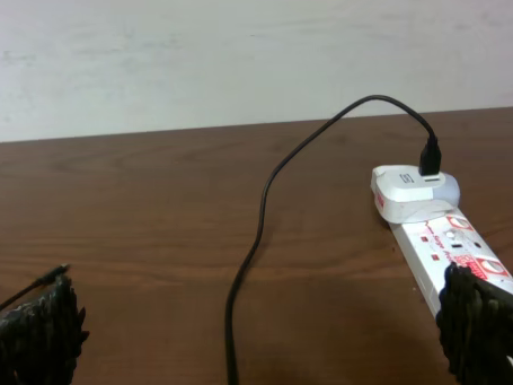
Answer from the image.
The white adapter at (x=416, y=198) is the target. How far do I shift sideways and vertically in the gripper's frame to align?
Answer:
Right: 0.145 metres, then down: 0.078 metres.
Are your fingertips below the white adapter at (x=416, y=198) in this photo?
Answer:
Yes.
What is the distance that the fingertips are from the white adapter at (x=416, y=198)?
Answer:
0.273 metres.
